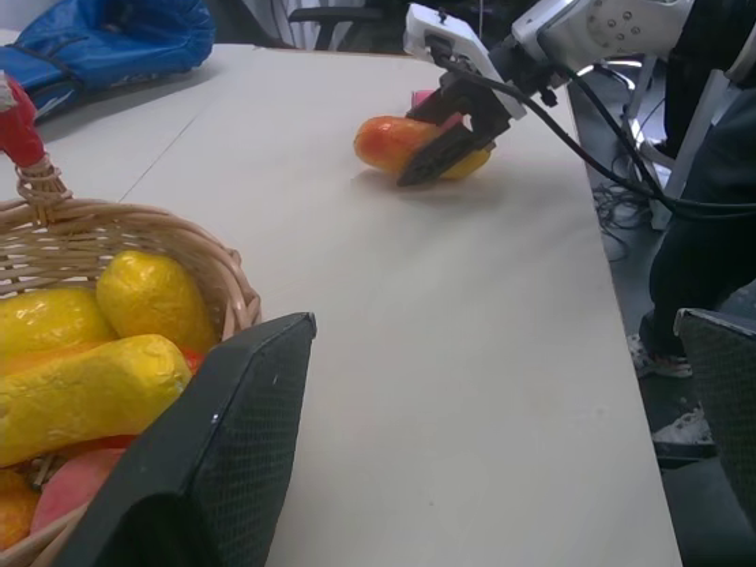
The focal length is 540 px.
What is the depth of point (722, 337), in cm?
8.7
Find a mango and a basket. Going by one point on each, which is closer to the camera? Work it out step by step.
Mango: at (106, 390), depth: about 18.9 cm
Basket: at (59, 239), depth: about 27.4 cm
Comparison: 18.9 < 27.4
Closer to the camera: mango
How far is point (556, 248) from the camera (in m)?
0.398
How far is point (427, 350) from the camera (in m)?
0.322
